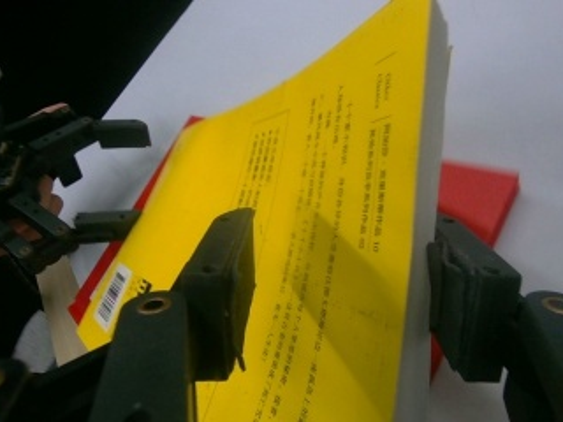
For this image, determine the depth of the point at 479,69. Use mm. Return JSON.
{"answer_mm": 183}
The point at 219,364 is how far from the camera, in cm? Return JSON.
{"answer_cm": 7.3}
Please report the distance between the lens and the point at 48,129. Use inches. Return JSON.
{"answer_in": 11.7}
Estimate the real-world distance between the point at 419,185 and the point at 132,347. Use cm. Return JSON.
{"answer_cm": 8.1}
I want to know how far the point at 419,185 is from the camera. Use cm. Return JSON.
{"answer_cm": 10.5}
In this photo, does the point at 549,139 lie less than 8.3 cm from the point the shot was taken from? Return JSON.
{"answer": false}
